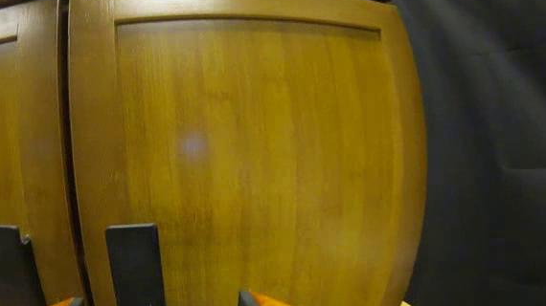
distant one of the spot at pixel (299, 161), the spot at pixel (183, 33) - the spot at pixel (299, 161)
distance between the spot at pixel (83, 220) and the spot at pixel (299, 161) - 6 inches
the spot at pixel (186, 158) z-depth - 7 inches
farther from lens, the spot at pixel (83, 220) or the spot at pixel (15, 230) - the spot at pixel (83, 220)
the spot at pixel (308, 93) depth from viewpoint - 8 inches
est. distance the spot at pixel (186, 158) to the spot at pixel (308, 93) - 4 inches
